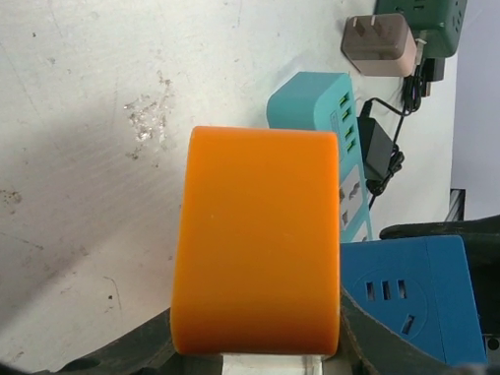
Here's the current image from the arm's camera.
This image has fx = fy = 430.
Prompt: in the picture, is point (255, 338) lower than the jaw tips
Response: Yes.

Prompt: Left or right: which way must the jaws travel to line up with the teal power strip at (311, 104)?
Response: That's right.

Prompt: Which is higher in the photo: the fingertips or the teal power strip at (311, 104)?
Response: In the photo, the teal power strip at (311, 104) appears higher than the fingertips.

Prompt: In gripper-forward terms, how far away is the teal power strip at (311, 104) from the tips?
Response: The teal power strip at (311, 104): 0.115 metres.

